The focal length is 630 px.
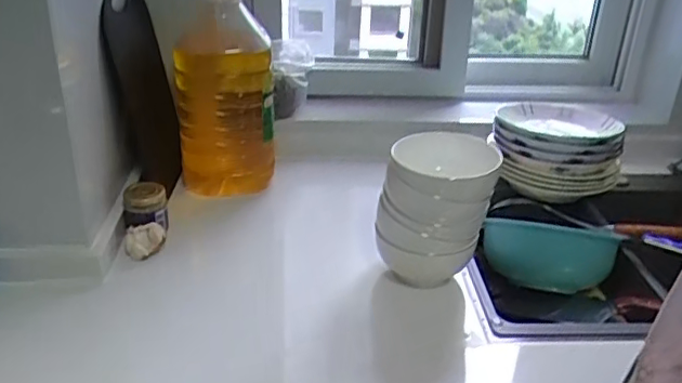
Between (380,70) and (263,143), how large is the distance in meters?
0.424

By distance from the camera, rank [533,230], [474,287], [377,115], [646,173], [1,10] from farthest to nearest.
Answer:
[377,115], [646,173], [533,230], [474,287], [1,10]

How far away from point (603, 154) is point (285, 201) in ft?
1.613

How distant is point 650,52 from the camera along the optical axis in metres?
1.136

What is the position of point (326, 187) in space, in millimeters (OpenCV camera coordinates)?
(-25, -6, 1079)

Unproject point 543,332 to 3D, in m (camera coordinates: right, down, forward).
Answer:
(0.234, 0.163, 0.725)

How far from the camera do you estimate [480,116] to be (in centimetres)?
123.9

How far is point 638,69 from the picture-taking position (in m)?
1.159

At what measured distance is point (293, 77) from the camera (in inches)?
44.53

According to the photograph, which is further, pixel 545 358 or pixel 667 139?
pixel 667 139

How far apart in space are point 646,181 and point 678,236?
273mm

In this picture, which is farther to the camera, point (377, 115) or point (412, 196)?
point (377, 115)

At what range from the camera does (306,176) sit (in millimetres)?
1062

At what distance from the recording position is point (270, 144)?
971 millimetres

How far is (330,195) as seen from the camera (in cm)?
108.6

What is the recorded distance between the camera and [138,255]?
0.823 meters

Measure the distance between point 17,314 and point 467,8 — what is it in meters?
0.845

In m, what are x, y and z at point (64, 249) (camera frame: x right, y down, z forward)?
(-0.330, 0.069, 0.750)

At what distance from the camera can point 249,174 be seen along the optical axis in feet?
3.222

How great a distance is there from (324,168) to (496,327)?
48.2cm

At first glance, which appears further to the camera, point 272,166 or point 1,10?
point 272,166

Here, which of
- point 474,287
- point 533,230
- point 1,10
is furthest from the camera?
point 533,230

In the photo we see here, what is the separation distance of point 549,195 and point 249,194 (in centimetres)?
45.5
